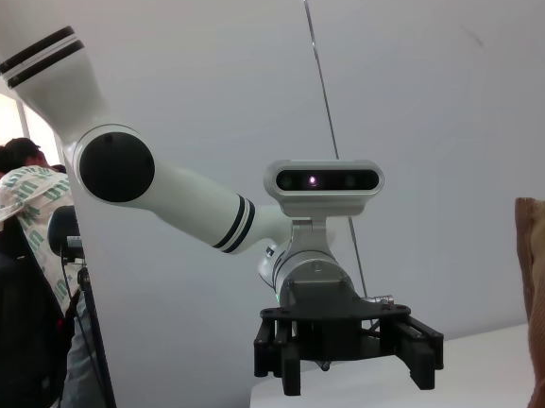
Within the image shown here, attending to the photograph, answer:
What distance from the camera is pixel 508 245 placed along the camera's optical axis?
86.2 cm

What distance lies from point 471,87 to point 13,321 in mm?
1669

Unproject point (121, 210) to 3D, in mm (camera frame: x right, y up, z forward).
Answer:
(-219, -9, 835)

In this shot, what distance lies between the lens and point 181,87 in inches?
33.09

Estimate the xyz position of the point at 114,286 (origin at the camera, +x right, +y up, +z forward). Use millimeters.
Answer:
(-227, -119, 832)

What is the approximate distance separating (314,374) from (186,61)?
1.590 feet

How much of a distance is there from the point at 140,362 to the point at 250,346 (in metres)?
0.16

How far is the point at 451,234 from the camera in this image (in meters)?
0.86

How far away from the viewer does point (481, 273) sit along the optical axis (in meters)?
0.86

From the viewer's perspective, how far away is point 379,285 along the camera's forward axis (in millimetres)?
852

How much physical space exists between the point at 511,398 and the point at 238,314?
0.39m

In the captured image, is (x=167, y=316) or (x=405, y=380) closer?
(x=405, y=380)

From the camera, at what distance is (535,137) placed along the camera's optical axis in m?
0.87

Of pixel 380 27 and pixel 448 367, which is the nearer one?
pixel 448 367

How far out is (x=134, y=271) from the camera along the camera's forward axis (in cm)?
83.3

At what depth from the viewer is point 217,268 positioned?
2.752ft

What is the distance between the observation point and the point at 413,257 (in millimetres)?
855

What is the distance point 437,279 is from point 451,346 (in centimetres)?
10.0

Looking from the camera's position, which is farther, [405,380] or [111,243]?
[111,243]

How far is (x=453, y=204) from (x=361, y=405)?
0.35 m

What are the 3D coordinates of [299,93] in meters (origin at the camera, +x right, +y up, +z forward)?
(0.041, 0.163, 0.849)
